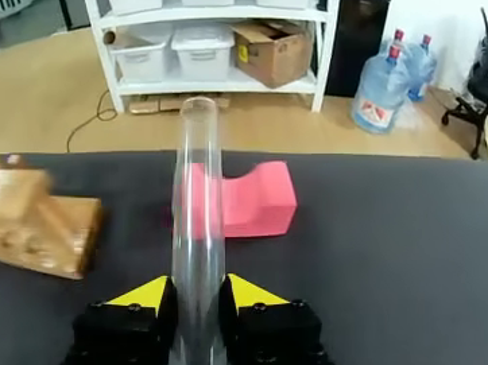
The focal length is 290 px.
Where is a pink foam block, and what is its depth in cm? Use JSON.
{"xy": [259, 201], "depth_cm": 19.0}
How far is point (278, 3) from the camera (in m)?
1.065
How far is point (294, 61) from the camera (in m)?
1.322
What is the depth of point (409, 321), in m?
0.150
